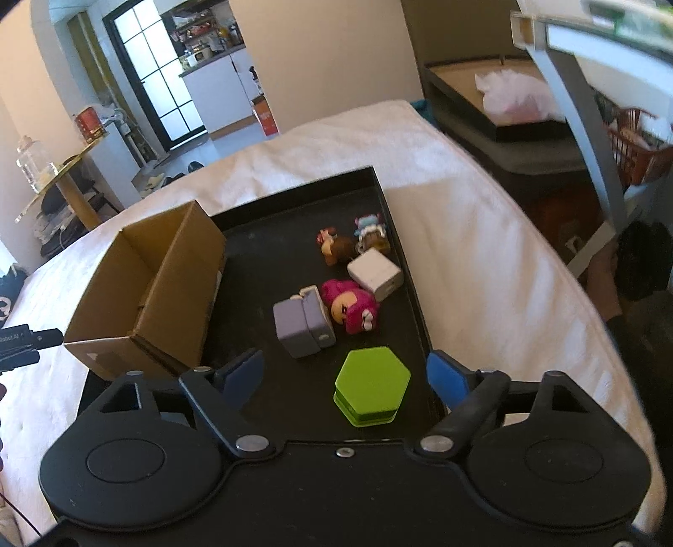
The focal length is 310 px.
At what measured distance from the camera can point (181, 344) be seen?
0.267 meters

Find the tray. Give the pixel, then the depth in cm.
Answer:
(261, 252), 40.1 cm

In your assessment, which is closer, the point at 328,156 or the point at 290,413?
the point at 290,413

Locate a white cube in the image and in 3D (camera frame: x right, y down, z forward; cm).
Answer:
(374, 274), at (2.8, -0.3, 30.3)

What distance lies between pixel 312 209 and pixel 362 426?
300mm

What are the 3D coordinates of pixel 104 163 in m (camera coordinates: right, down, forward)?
(-1.516, -0.715, 1.445)

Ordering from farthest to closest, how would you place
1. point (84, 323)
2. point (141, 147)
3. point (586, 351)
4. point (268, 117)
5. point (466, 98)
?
1. point (141, 147)
2. point (268, 117)
3. point (466, 98)
4. point (84, 323)
5. point (586, 351)

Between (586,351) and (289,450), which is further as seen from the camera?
(586,351)

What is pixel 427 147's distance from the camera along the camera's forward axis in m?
0.476

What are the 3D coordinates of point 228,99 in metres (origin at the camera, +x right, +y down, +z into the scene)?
(-1.048, -1.595, 2.348)

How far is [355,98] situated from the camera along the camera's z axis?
58.80 inches

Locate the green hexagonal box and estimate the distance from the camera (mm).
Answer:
(372,389), 199 mm

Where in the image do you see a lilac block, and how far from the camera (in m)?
[298, 324], 0.260 m

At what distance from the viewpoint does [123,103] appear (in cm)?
235.2

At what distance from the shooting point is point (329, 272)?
1.130ft

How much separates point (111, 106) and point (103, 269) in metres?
3.415

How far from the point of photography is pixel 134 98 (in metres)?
2.376

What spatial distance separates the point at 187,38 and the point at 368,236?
3.241 m

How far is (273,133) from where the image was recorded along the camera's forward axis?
2.119 metres

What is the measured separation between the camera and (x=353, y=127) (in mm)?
616

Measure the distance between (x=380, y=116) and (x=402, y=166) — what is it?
242 mm
